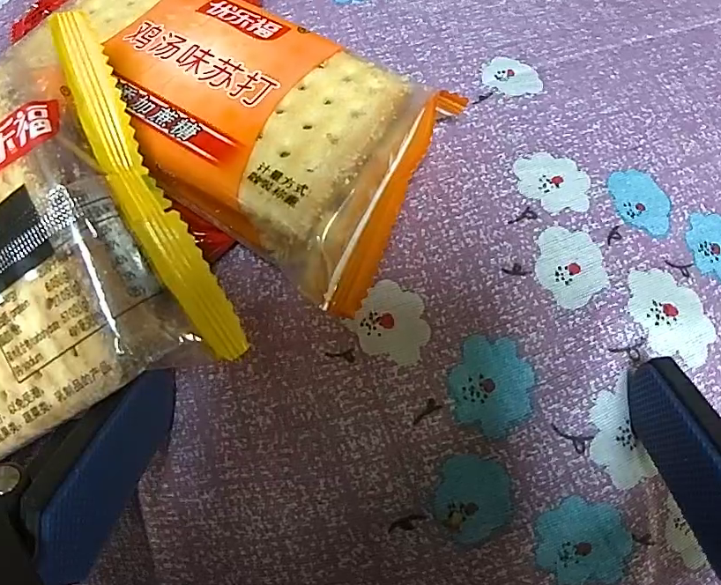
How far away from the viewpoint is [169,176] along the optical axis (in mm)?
115

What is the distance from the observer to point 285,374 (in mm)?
118

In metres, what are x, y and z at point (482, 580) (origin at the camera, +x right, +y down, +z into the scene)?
(0.023, 0.059, 0.097)

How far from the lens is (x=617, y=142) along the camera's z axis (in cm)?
13.6

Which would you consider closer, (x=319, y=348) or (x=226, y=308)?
(x=226, y=308)

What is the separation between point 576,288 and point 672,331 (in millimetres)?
26

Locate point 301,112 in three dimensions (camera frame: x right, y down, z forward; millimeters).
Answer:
(-14, -41, 119)

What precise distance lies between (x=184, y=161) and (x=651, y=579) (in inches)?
5.32

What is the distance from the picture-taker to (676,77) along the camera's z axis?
5.65 inches

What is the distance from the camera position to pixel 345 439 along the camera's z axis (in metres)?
0.111

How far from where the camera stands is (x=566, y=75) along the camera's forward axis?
14.7 cm

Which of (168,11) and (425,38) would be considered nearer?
(168,11)

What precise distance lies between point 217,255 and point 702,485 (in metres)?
0.114

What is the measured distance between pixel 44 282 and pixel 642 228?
0.445ft

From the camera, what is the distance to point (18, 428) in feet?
0.281

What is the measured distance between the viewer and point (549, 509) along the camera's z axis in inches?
3.98
